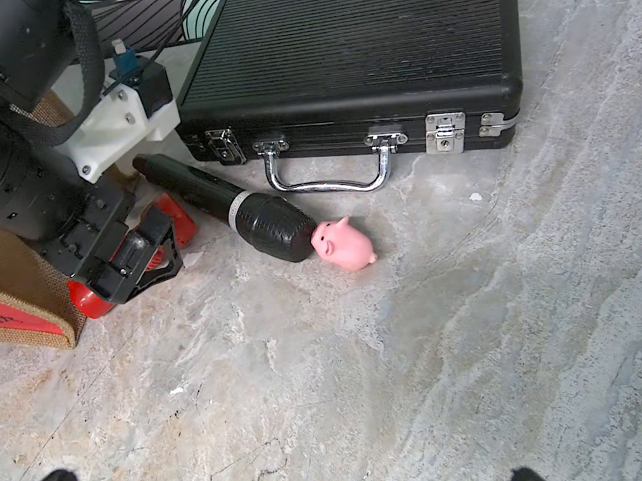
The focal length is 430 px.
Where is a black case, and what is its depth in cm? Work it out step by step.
Pixel: (347, 50)
Endpoints: (194, 58), (519, 35)
Apparent size = √((519 - 194)² + (58 - 35)²) = 326 px
Actual size ≈ 29.0 cm
Distance = focal length × actual size / apparent size = 430 × 29.0 / 326 = 38.3 cm
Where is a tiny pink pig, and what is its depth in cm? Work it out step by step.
Pixel: (343, 245)
Endpoints: (321, 223), (362, 267)
Apparent size = √((362 - 321)² + (267 - 223)²) = 60 px
Actual size ≈ 4.4 cm
Distance = focal length × actual size / apparent size = 430 × 4.4 / 60 = 31.5 cm
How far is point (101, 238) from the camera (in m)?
0.281
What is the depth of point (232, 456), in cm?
29.8
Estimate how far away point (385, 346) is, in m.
0.302
